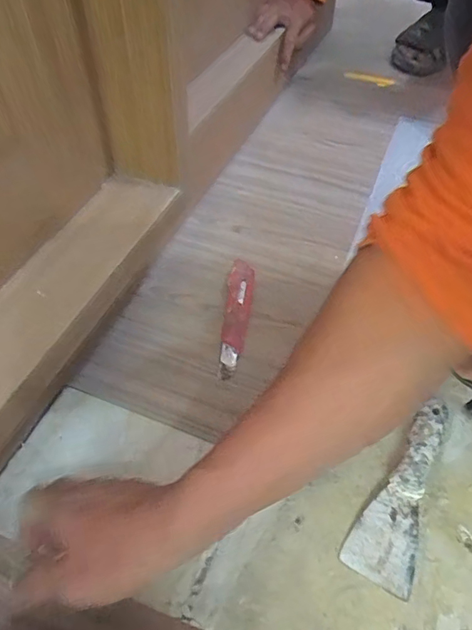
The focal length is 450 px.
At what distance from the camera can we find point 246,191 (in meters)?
0.72

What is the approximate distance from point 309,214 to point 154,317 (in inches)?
11.35

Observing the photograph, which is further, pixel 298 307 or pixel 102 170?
pixel 298 307

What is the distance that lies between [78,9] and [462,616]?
2.883ft

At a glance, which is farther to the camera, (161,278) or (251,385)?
(161,278)

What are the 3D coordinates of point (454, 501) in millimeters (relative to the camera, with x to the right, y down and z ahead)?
(207, 177, 427)

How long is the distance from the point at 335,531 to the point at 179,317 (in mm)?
296

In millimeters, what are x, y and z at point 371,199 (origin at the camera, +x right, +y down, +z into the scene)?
(215, -184, 716)

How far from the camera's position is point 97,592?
0.27 meters

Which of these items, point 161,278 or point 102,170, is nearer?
point 102,170

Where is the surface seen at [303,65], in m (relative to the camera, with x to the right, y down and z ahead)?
(0.148, -0.544, 0.982)

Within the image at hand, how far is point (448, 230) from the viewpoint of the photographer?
9.15 inches

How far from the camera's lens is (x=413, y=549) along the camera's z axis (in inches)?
15.56

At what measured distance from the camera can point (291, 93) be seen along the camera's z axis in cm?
92.4

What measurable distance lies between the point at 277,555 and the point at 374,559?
8.4 cm

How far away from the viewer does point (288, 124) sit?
84.1 cm

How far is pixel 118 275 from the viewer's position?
0.39m

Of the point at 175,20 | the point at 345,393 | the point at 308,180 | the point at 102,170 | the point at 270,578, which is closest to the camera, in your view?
the point at 345,393

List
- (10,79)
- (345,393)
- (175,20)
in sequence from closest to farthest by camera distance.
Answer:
(345,393) → (10,79) → (175,20)

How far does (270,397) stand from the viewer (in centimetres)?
27.6

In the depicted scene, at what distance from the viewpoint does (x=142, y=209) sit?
444 millimetres

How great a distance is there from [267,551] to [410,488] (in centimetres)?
14.4

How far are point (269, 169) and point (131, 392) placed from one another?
0.45m
